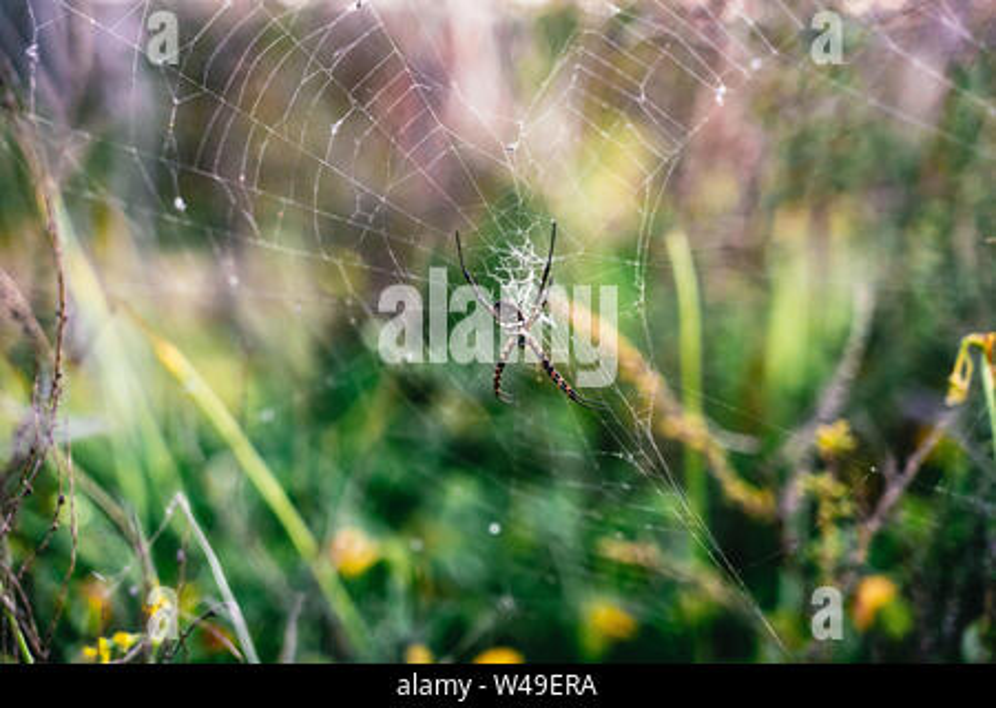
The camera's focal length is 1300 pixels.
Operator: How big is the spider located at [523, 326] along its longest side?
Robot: 1.9 inches
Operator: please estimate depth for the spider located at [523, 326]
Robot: 11.6 inches
